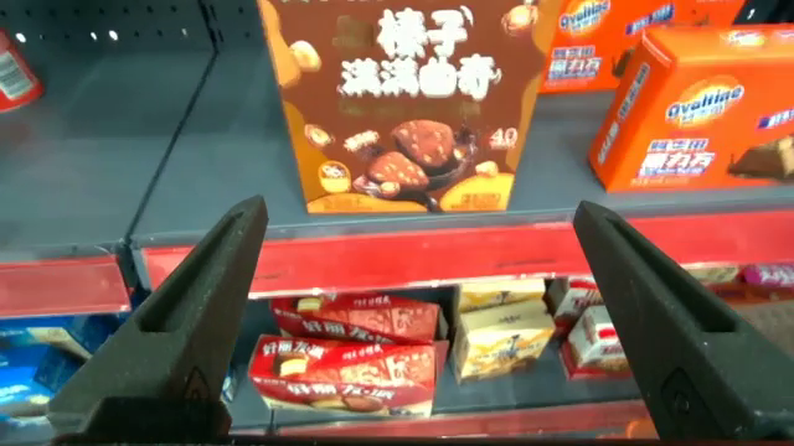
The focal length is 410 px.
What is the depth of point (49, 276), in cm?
26.8
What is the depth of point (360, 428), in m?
0.58
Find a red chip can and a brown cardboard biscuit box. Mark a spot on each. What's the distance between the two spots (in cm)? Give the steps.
Red chip can: pixel (20, 86), depth ~ 37.3 cm
Brown cardboard biscuit box: pixel (410, 74), depth ~ 20.3 cm
Offset across the image ~ 35.8 cm
Depth offset = 37.3 - 20.3 = 17.0 cm
Total distance = sqrt(offset across the image**2 + depth offset**2) = sqrt(35.8**2 + 17.0**2) = 39.6 cm
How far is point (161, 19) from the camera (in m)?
0.44
